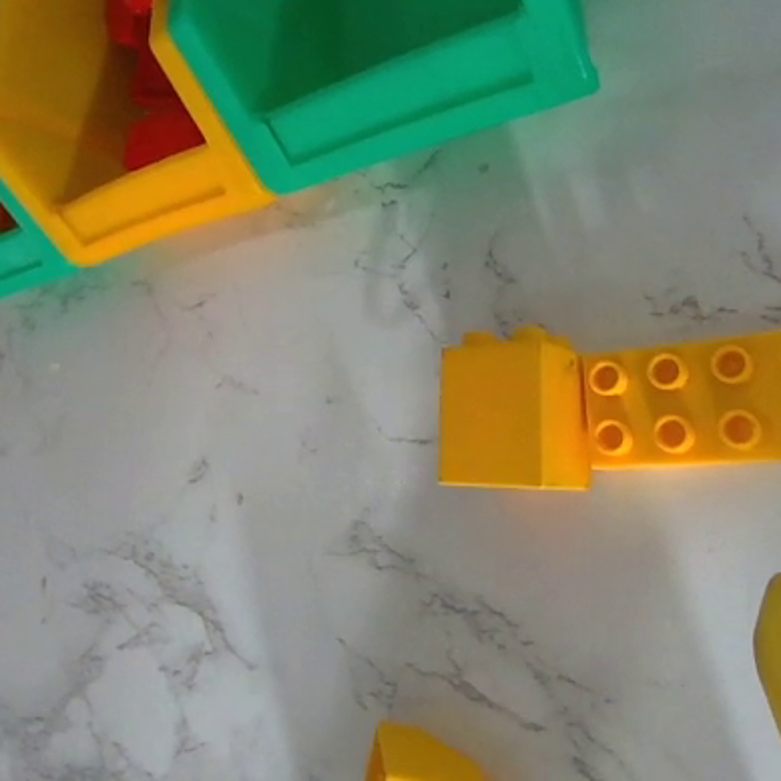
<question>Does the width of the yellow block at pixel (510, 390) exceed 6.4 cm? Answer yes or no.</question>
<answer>no</answer>
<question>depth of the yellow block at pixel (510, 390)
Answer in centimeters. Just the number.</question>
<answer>21.0</answer>
